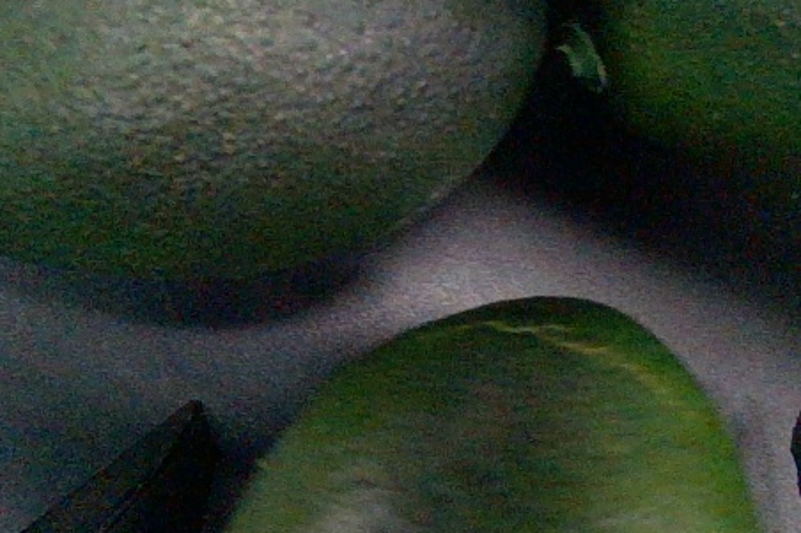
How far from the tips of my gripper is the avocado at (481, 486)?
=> 3.7 cm
